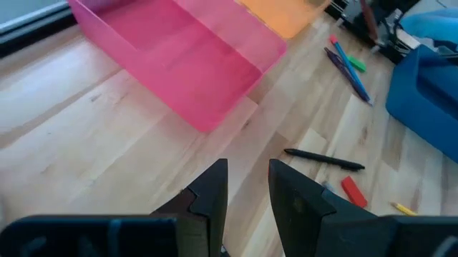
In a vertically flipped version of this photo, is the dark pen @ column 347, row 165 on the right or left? Right
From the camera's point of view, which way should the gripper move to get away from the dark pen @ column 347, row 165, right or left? Left
